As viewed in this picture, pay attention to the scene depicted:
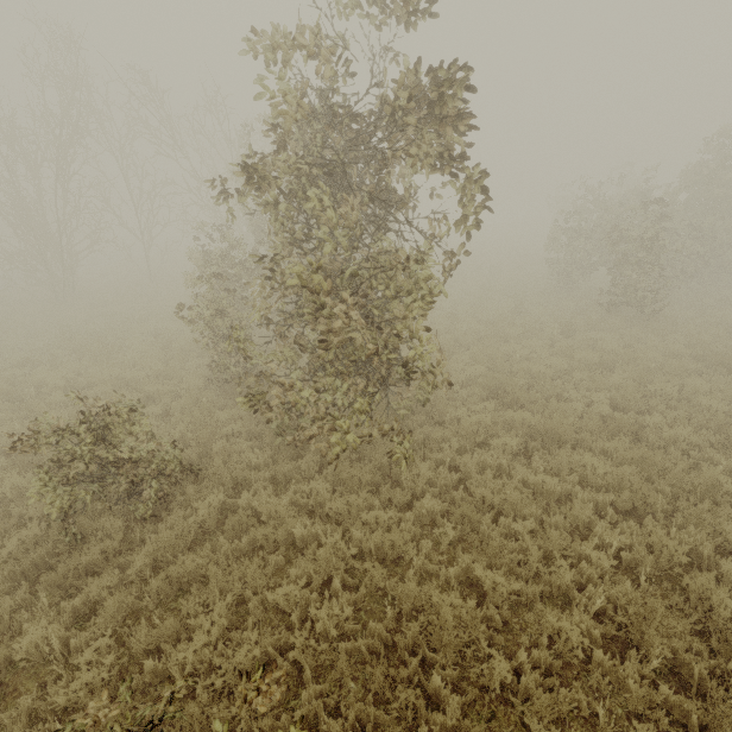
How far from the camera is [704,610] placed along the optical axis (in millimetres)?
4834

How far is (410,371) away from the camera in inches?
213

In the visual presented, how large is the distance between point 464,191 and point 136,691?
728 centimetres

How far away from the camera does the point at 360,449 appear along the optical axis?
788cm

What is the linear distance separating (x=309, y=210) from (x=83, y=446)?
4816 millimetres

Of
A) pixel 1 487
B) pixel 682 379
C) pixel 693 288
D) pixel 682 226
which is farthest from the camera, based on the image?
pixel 693 288

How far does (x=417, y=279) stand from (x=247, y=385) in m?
4.05

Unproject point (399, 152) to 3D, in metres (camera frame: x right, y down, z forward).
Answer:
(0.38, -2.40, 4.26)

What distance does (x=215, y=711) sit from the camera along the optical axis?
374cm

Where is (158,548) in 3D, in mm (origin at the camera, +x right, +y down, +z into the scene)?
(-2953, 2598, 5464)

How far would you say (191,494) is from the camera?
21.4 feet

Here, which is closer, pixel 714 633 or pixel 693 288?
pixel 714 633

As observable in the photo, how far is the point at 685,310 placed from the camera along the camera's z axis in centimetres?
1595

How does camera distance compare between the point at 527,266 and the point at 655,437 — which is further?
the point at 527,266

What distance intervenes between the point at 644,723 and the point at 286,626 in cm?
402

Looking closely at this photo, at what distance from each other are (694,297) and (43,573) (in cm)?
2332

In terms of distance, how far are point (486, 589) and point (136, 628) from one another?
462 centimetres

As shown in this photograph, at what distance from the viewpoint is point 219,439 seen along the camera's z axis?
7715 millimetres

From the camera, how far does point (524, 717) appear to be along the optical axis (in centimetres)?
370

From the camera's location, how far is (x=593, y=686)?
4.21 m

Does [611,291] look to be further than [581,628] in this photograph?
Yes

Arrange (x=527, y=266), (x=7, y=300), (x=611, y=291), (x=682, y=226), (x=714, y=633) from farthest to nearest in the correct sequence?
(x=527, y=266) > (x=7, y=300) > (x=682, y=226) > (x=611, y=291) > (x=714, y=633)

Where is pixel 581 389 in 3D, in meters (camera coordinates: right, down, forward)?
(5.67, 0.61, 9.94)
